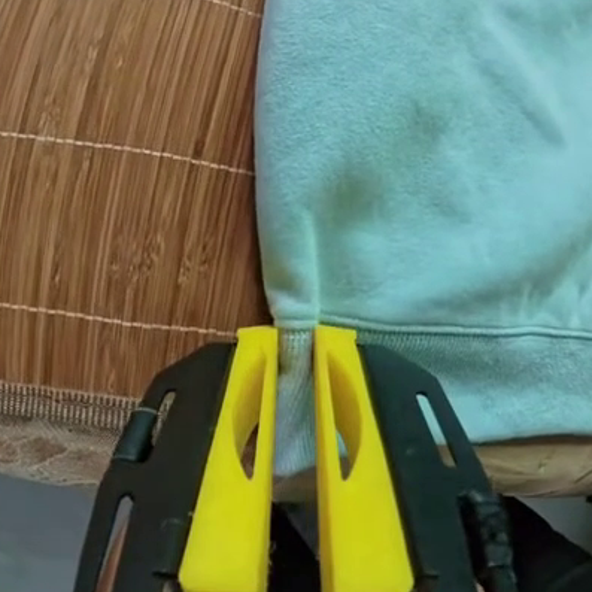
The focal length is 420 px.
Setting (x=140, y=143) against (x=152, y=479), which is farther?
(x=140, y=143)

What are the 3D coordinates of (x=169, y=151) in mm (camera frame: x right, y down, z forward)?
(-46, -54, 148)

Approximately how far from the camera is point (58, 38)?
0.130m

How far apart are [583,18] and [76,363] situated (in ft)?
1.068

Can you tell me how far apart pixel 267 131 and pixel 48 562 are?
1248 millimetres

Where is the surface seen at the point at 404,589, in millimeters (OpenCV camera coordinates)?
(18, 47, 57)

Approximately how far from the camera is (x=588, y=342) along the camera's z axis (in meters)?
0.209

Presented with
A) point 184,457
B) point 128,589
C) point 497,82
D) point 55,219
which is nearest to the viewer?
point 128,589

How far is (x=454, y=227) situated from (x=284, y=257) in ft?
0.257

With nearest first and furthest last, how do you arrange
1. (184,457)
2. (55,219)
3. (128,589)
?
(128,589) → (184,457) → (55,219)

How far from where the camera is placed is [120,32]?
13.7 centimetres

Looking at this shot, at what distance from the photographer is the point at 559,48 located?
0.185 metres

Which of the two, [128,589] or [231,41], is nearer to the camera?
[128,589]

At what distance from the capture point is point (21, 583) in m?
0.859

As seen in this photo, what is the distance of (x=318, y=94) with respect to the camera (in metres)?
0.147

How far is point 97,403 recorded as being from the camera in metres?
0.153

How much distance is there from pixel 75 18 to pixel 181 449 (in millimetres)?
160

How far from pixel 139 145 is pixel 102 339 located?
0.243ft

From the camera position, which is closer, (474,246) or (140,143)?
(140,143)

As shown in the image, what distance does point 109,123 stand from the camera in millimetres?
141

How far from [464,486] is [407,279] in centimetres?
10.8

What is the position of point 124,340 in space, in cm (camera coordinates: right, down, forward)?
(-6.6, 1.6, 15.3)

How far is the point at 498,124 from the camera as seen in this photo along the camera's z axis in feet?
0.583
